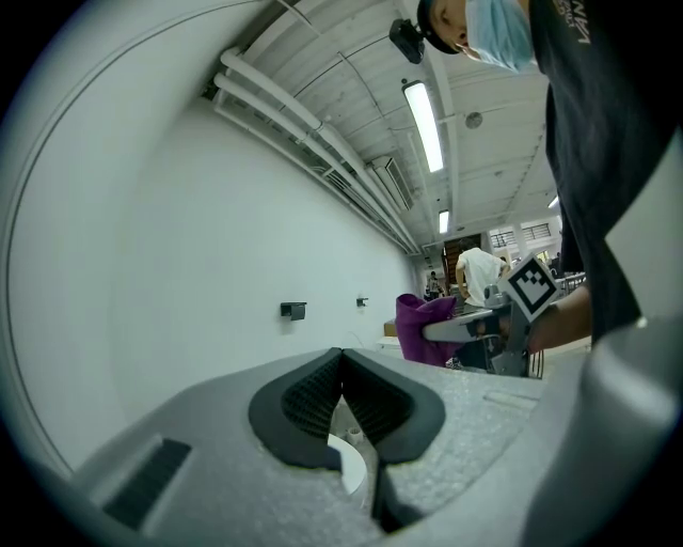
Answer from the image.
Of the point at (282, 153) and the purple cloth at (410, 332), nearest the camera position is the purple cloth at (410, 332).
Between the point at (385, 176) and the point at (343, 340), the greater distance from the camera belongs to the point at (385, 176).
The camera sees the point at (356, 124) at a depth of 1.42 m.
The depth of the point at (455, 165) is 1.74 m.
The depth at the point at (227, 146) is 0.90 m.
The distance from the camera to the point at (371, 260) is 2.71 m.
The 3D distance between the point at (227, 146) and the point at (343, 340) comes to 2.09 m.
